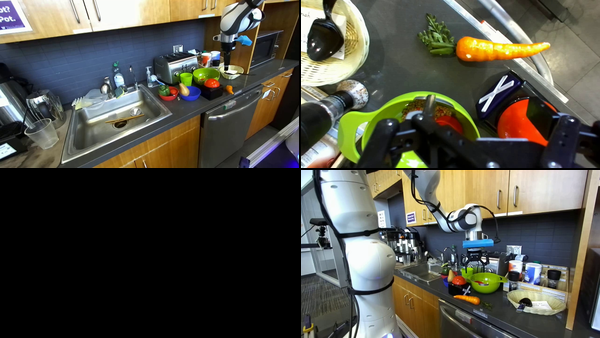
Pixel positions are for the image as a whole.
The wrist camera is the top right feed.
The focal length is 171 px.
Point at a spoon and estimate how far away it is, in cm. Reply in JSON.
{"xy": [324, 42], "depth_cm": 27.8}
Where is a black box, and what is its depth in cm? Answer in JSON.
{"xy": [499, 93], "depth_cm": 27.8}
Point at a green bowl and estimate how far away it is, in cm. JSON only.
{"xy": [463, 111], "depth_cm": 25.6}
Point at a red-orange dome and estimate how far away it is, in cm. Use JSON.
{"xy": [516, 121], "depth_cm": 23.1}
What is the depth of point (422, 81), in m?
0.335
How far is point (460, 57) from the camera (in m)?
0.287
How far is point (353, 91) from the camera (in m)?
0.324
